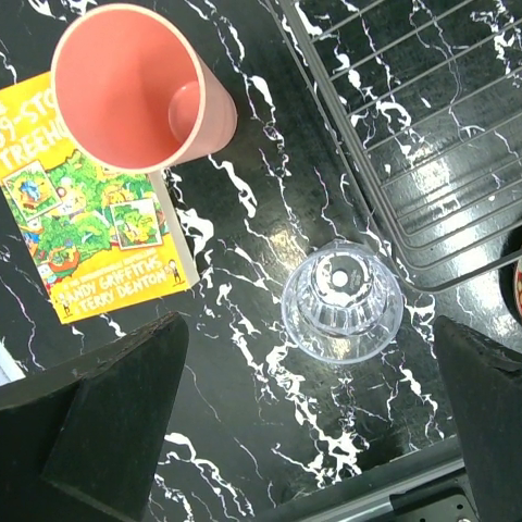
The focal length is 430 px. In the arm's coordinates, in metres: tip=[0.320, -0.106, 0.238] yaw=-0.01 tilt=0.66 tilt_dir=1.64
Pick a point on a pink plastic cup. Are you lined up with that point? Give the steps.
Pink plastic cup: pixel (140, 103)
Spot straight below the gripper: (330, 233)
Gap right in the image ≈ -0.143 m
Gap up in the image ≈ 0.101 m
Image right, in the arm's axes = (cos(yaw), sin(yaw)) = (cos(-0.01), sin(-0.01)) = (1.000, -0.010)
Image up, in the arm's axes = (-sin(yaw), cos(yaw)) = (0.010, 1.000)
Move = gap right * image right + gap up * image up = -0.143 * (1.000, -0.010) + 0.101 * (0.010, 1.000) = (-0.142, 0.102) m
Target = tip + move = (0.320, -0.106) + (-0.142, 0.102) = (0.178, -0.004) m
Distance to move = sqrt((-0.142)^2 + 0.102^2) = 0.175 m
Lined up (within 0.02 m)? 0.175 >= 0.02, so no
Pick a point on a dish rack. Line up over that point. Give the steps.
Dish rack: pixel (474, 114)
Spot straight below the gripper: (330, 233)
Gap right in the image ≈ 0.115 m
Gap up in the image ≈ 0.101 m
Image right, in the arm's axes = (cos(yaw), sin(yaw)) = (cos(-0.01), sin(-0.01)) = (1.000, -0.010)
Image up, in the arm's axes = (-sin(yaw), cos(yaw)) = (0.010, 1.000)
Move = gap right * image right + gap up * image up = 0.115 * (1.000, -0.010) + 0.101 * (0.010, 1.000) = (0.116, 0.100) m
Target = tip + move = (0.320, -0.106) + (0.116, 0.100) = (0.436, -0.006) m
Distance to move = sqrt(0.116^2 + 0.100^2) = 0.153 m
Lined up to begin with (within 0.02 m)? 0.153 >= 0.02, so no
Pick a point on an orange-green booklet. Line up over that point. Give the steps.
Orange-green booklet: pixel (100, 228)
Spot straight below the gripper: (330, 233)
Gap right in the image ≈ -0.195 m
Gap up in the image ≈ 0.003 m
Image right, in the arm's axes = (cos(yaw), sin(yaw)) = (cos(-0.01), sin(-0.01)) = (1.000, -0.010)
Image up, in the arm's axes = (-sin(yaw), cos(yaw)) = (0.010, 1.000)
Move = gap right * image right + gap up * image up = -0.195 * (1.000, -0.010) + 0.003 * (0.010, 1.000) = (-0.195, 0.005) m
Target = tip + move = (0.320, -0.106) + (-0.195, 0.005) = (0.125, -0.101) m
Distance to move = sqrt((-0.195)^2 + 0.005^2) = 0.195 m
Lined up to begin with (within 0.02 m)? 0.195 >= 0.02, so no
